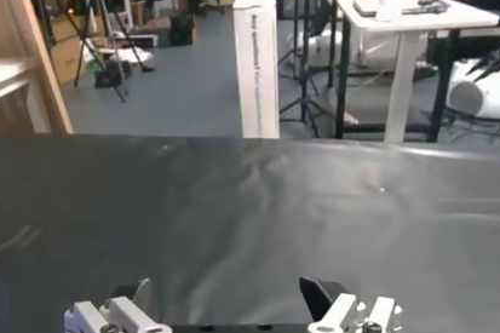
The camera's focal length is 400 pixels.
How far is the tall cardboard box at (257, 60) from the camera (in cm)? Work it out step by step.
Physical span ≈ 10.8 cm
Edges: (238, 62), (277, 60)
Span in the image = √((277 - 238)² + (62 - 60)²) = 39 px
Depth = focal length × physical span / span in the image = 400 × 10.8 / 39 = 110.8 cm
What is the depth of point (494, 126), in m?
2.268
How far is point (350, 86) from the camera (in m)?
3.054
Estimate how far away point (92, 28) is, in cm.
445.4
